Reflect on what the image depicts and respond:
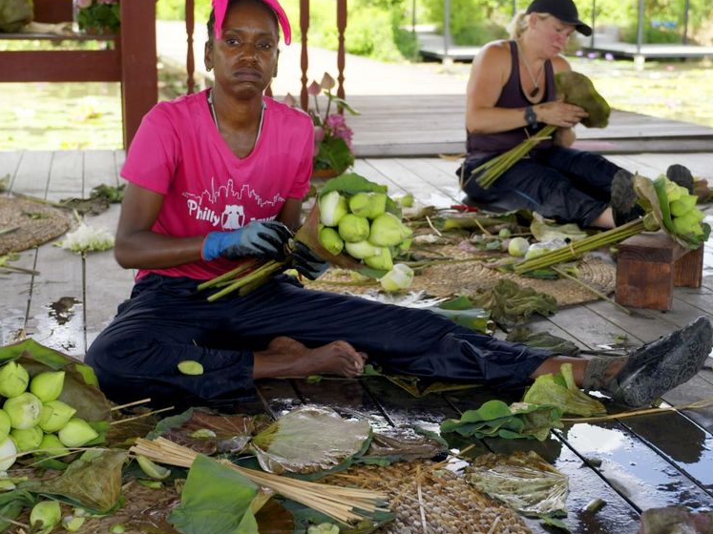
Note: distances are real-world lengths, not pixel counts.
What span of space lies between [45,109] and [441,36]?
27.0ft

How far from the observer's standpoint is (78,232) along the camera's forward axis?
4.72 m

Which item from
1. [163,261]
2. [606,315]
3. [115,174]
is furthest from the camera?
[115,174]

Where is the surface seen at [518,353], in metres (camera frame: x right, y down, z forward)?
(0.42, 0.23, 3.03)

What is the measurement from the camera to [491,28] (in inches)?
801

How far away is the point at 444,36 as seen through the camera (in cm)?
1874

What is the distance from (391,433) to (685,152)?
17.5 feet

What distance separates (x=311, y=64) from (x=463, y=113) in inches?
197

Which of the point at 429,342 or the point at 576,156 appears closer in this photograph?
the point at 429,342

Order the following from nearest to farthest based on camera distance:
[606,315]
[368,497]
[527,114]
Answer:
[368,497], [606,315], [527,114]

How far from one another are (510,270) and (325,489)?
7.31 ft

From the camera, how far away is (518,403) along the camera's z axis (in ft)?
9.33

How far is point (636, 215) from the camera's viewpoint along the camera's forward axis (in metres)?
4.71

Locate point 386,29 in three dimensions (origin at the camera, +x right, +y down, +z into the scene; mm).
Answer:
(496, -3989, 19356)

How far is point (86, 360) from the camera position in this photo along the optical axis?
2.95 meters

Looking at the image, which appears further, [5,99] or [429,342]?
[5,99]

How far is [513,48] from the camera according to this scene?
5.15m

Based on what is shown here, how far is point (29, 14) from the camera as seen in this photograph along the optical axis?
23.7 feet

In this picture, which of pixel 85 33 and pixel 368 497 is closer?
pixel 368 497

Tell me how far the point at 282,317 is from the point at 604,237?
4.74 feet

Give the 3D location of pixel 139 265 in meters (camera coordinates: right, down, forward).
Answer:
(-0.55, 0.00, 2.94)

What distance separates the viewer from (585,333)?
3.63 metres

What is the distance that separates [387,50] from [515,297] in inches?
619
